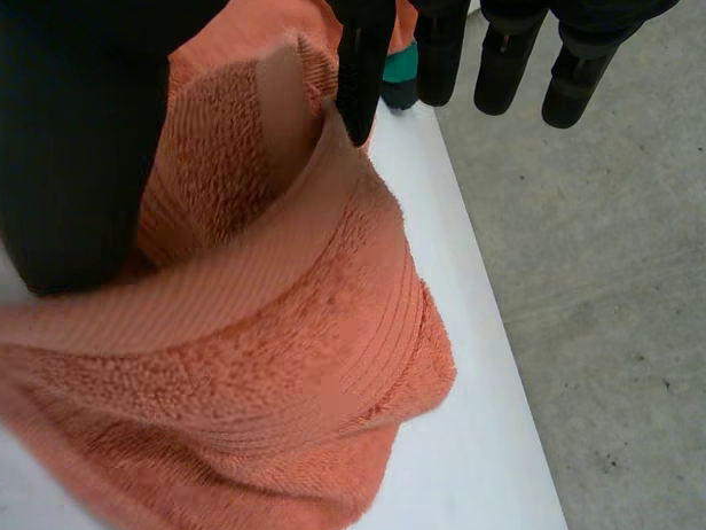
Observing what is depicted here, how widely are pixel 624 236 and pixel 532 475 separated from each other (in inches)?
13.48

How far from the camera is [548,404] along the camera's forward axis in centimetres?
61.8

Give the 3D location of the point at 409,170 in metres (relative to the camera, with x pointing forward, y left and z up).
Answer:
(0.536, -0.067, 0.112)

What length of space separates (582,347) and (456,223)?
0.241 meters

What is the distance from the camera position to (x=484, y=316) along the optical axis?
58.8cm

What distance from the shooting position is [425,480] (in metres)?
0.301

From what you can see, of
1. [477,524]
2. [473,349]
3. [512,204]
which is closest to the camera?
[477,524]

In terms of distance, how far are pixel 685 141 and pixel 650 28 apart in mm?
198

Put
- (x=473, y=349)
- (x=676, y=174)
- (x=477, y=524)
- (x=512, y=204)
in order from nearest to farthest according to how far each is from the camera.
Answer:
1. (x=477, y=524)
2. (x=473, y=349)
3. (x=676, y=174)
4. (x=512, y=204)

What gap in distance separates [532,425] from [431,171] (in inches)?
14.63

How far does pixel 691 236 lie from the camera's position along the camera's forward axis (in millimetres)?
573

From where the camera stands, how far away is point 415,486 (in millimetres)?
287

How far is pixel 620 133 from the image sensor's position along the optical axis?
653 millimetres

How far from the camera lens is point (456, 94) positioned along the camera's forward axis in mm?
832

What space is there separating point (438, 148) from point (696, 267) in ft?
1.304

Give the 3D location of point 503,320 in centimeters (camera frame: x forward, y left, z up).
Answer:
(68.0, -22.7, -8.4)

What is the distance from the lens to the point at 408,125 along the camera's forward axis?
2.041 ft

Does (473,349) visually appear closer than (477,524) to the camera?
No

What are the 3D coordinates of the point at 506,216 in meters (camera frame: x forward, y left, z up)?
(0.720, -0.244, 0.078)

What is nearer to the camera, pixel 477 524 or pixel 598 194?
pixel 477 524

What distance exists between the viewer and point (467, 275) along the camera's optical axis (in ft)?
1.923

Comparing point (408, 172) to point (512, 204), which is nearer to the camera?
point (408, 172)

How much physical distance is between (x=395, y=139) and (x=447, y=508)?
389mm
